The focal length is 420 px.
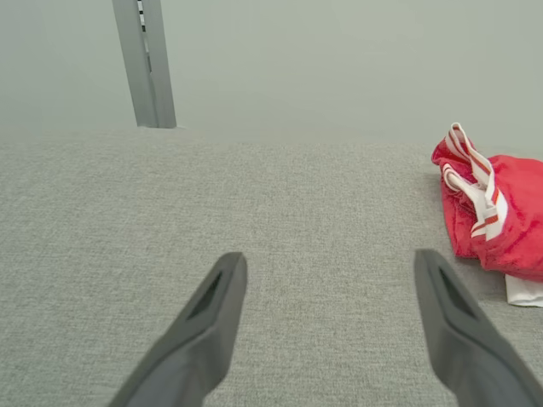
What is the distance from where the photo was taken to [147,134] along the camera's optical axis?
458 mm

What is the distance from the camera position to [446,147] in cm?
34.9

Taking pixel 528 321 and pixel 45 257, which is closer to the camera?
pixel 528 321

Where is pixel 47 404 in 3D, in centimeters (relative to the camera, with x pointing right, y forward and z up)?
(-9.9, 18.8, -8.9)

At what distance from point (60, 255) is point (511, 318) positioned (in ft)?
0.894

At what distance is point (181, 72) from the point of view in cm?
77.4

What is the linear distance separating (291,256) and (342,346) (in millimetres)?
74

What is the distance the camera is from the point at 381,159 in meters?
0.408

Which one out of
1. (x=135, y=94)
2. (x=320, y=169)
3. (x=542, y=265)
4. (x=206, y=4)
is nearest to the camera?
(x=542, y=265)

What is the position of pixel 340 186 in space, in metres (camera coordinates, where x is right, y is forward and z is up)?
(0.058, 0.350, 0.014)

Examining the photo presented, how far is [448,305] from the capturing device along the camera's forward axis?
0.080m

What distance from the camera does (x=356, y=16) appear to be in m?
0.709

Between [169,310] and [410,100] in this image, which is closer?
[169,310]

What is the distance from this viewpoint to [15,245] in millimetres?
277

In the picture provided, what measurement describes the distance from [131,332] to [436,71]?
71.1 centimetres

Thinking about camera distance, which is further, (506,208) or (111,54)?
(111,54)

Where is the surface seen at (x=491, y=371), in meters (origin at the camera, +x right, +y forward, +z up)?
(0.037, 0.065, -0.028)

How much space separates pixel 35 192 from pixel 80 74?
1.712ft

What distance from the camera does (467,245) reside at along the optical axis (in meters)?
0.261

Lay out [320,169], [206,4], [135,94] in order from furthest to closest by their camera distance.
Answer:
[135,94], [206,4], [320,169]

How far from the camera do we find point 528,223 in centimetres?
23.3

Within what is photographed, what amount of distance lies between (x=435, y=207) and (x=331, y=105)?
49.9 cm

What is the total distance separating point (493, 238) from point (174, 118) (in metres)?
0.690
